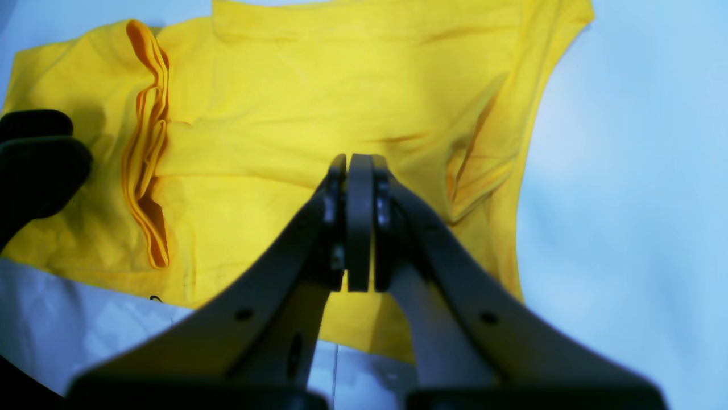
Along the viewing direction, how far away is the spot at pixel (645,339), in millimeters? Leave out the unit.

175

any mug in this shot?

No, no mug visible

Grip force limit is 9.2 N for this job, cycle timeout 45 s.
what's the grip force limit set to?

9.2 N

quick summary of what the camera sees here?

A crumpled, partly folded yellow cloth lies on a pale, bluish-white surface, with black gripper fingers reaching in from the bottom and another dark shape at the left edge.

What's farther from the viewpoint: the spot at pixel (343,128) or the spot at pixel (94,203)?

spot at pixel (94,203)

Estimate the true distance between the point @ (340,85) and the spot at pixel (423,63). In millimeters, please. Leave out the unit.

56

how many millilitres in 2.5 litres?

2500 mL

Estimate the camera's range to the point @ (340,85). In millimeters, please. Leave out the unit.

211

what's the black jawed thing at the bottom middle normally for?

Gripping and picking things up

